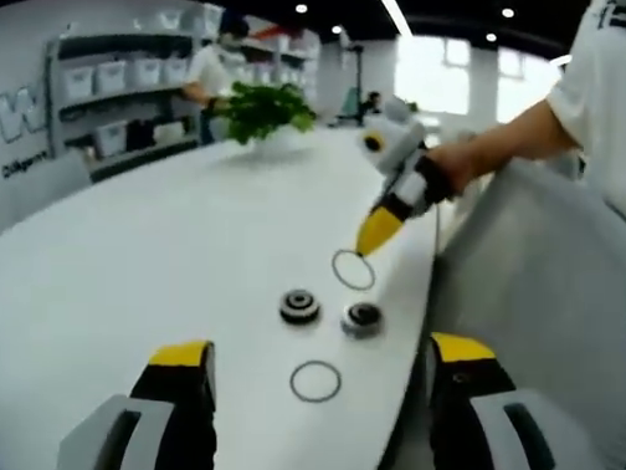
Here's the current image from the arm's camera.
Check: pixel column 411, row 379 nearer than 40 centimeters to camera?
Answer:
Yes.
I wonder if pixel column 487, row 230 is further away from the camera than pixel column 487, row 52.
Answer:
No.
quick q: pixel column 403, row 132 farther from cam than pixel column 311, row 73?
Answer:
No.
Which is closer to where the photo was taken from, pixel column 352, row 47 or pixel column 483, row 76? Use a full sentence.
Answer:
Of pixel column 352, row 47 and pixel column 483, row 76, the one in front from the camera's view is pixel column 352, row 47.
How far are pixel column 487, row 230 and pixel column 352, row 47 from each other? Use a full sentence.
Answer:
A string stretched from pixel column 487, row 230 to pixel column 352, row 47 would measure 219 centimeters.
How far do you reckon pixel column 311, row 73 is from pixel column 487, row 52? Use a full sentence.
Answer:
Pixel column 311, row 73 and pixel column 487, row 52 sit about 341 centimeters from each other.
